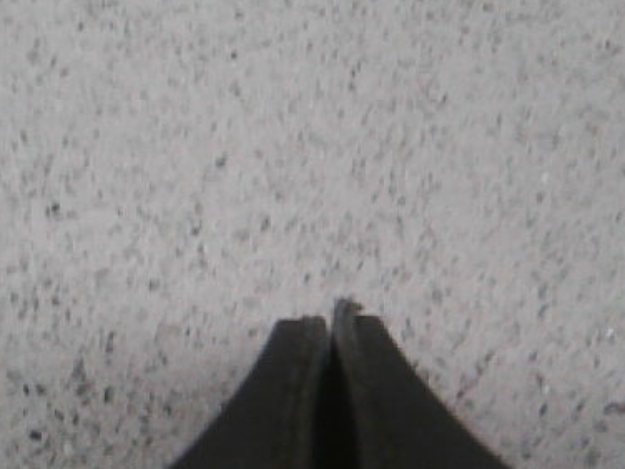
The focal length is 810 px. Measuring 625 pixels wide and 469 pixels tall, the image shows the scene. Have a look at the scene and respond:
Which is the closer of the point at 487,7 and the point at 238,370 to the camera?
the point at 238,370

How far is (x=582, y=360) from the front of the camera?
19.1 centimetres

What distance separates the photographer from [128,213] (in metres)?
0.19

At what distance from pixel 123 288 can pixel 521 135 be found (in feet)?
0.35

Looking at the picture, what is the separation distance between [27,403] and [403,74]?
122 mm

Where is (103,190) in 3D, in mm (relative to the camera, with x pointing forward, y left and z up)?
(196, 50, 11)

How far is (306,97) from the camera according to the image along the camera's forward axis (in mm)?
212

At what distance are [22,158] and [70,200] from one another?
1.6cm

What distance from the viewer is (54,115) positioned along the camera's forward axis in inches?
8.00

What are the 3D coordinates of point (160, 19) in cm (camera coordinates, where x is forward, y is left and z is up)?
(21.7, 4.1, 5.8)

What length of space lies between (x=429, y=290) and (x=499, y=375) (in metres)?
0.03

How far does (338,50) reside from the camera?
21.8cm

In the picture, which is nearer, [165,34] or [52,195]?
[52,195]

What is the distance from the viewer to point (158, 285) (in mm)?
188

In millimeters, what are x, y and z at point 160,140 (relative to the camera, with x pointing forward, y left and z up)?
(203, 38, 23)

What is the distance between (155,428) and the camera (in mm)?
176

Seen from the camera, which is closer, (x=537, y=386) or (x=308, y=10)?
(x=537, y=386)

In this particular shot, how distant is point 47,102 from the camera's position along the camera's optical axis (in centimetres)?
20.4

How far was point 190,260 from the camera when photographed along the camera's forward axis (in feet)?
0.63

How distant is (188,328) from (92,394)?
0.02 meters

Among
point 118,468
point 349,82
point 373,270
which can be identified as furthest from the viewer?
point 349,82

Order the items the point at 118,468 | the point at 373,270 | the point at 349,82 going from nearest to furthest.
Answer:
the point at 118,468 < the point at 373,270 < the point at 349,82

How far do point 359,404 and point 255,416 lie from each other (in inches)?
0.46
